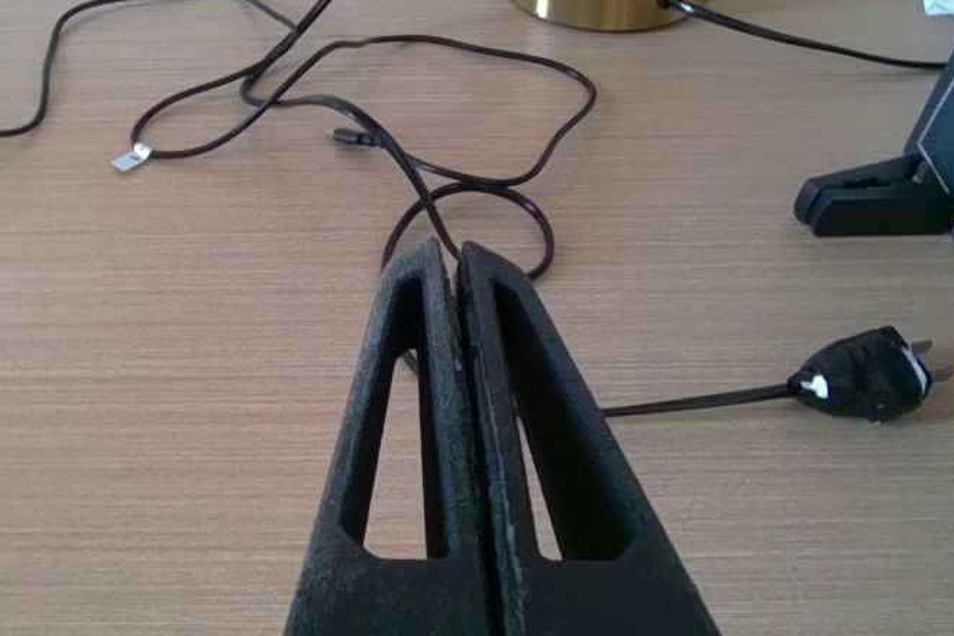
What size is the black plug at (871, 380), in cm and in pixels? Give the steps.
Real size ≈ 3.2 cm
Opposite edges: (840, 341), (901, 416)
Size in pixels = √((901 - 840)² + (416 - 341)²) = 97 px
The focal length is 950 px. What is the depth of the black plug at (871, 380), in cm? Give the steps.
Depth = focal length × real size / size in pixels = 950 × 3.2 / 97 = 31.3 cm
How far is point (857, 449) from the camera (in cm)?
32.7
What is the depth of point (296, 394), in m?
0.34
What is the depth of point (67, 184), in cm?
42.8
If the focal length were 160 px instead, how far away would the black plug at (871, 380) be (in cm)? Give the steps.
Depth = focal length × real size / size in pixels = 160 × 3.2 / 97 = 5.3 cm
